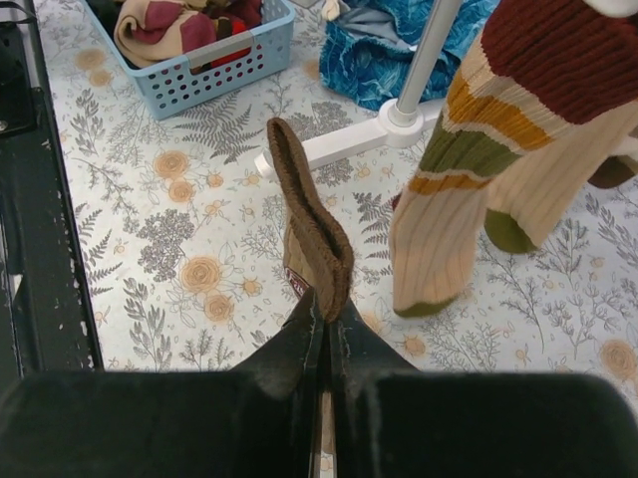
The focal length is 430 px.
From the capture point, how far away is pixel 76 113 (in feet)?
1.769

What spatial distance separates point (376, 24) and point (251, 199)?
322 mm

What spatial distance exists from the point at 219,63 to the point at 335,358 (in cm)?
50.1

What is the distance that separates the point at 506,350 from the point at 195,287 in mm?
320

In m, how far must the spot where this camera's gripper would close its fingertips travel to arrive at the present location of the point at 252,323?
0.293

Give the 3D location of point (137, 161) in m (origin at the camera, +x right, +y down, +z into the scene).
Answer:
(-0.213, -0.090, 0.510)

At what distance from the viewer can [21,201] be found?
0.477m

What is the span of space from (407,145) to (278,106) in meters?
0.172

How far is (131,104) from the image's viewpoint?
55.0cm

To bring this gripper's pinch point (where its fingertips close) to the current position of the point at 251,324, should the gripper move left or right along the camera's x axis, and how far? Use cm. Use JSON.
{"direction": "left", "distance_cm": 6.9}

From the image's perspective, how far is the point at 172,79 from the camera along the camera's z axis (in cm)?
49.5

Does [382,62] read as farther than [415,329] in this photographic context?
Yes

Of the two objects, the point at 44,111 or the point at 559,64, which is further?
the point at 44,111

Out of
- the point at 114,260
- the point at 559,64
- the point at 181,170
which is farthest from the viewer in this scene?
the point at 181,170

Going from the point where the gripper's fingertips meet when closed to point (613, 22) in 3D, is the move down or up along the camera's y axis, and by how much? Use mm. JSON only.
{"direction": "up", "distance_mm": 81}

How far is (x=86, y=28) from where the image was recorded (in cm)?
61.0

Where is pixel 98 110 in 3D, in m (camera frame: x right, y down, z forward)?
(-0.275, -0.161, 0.543)

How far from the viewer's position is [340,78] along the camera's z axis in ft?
1.766

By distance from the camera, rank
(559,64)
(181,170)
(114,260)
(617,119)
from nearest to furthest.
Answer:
1. (559,64)
2. (617,119)
3. (114,260)
4. (181,170)

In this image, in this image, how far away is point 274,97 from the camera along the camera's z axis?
564 millimetres

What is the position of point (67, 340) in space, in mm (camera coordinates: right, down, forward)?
(-239, 96, 412)

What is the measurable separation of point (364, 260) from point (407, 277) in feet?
0.501

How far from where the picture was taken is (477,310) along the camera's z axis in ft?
1.449

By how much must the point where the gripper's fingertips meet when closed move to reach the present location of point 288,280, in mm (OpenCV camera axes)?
(-33, 21, 275)

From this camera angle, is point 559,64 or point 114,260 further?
point 114,260

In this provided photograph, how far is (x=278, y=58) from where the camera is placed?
1.844 feet
